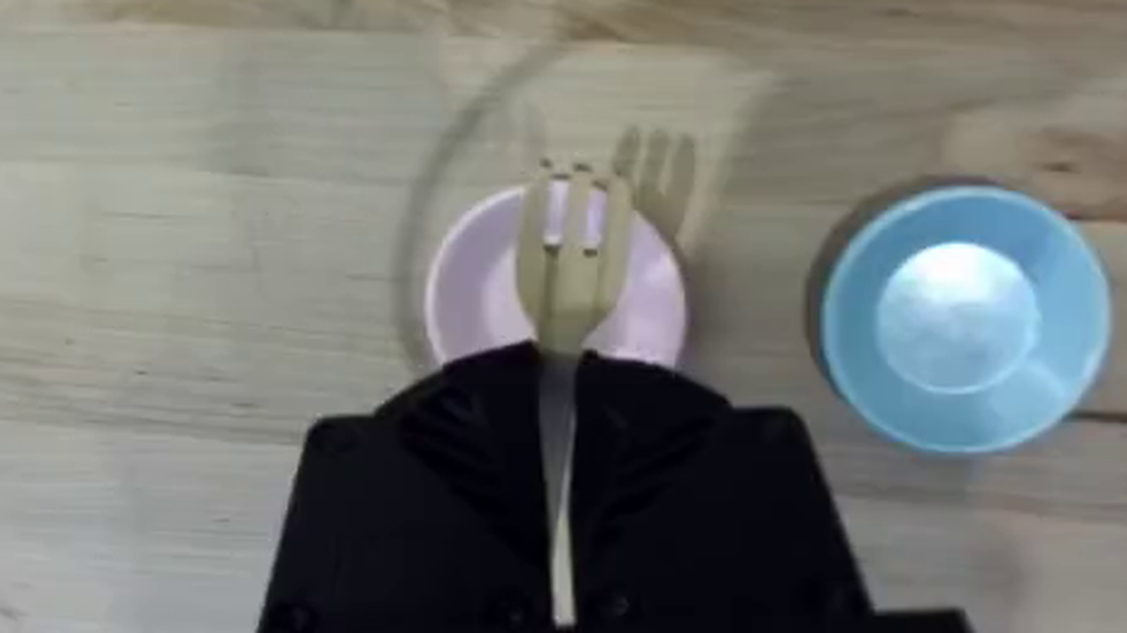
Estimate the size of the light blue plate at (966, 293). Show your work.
Actual span ≈ 7.8 cm
Opposite edges: (823, 320), (1108, 320)
Span in pixels = 1108 − 823 = 285 px
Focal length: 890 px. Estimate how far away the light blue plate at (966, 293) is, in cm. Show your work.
Distance = focal length × actual span / span in pixels = 890 × 7.8 / 285 = 24.4 cm
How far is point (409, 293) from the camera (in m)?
0.283
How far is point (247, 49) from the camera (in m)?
0.275
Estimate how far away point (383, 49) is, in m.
0.270
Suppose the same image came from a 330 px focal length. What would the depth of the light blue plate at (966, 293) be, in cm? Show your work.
Distance = focal length × actual span / span in pixels = 330 × 7.8 / 285 = 9.0 cm
